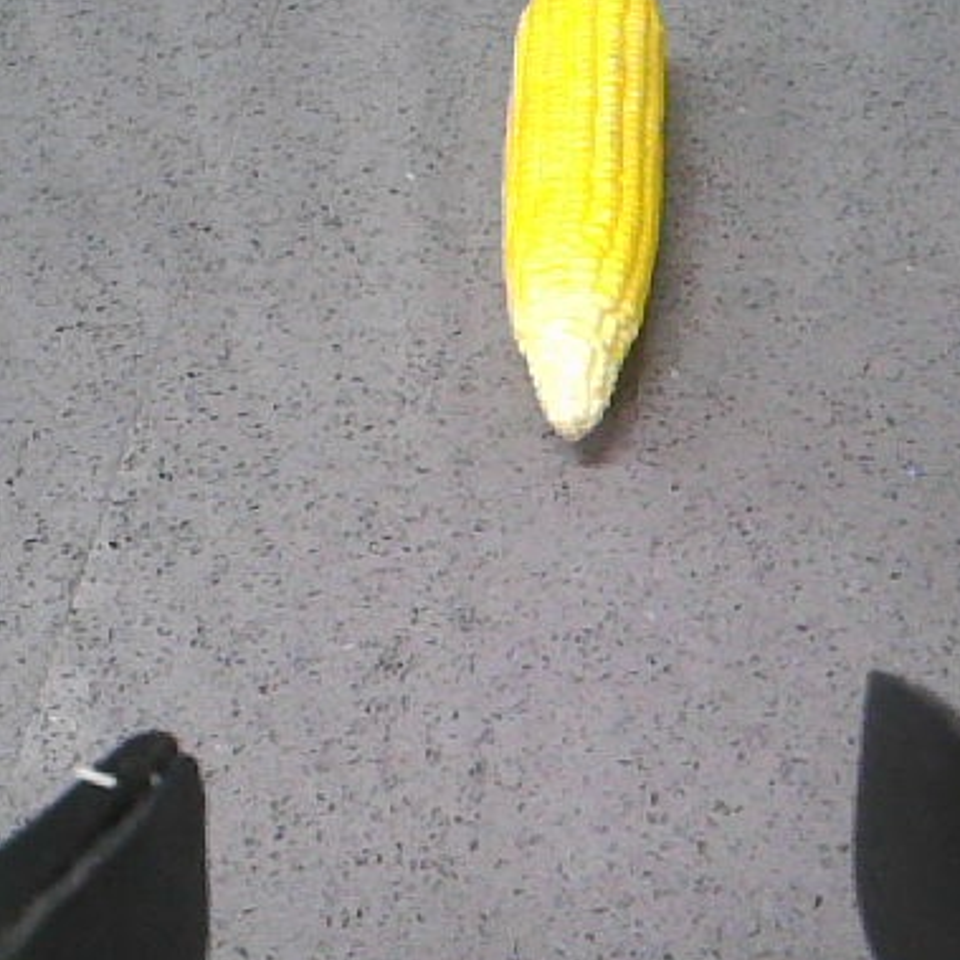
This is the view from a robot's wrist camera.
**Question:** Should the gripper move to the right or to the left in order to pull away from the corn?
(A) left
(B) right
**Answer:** A

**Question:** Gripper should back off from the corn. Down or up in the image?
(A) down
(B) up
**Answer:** A

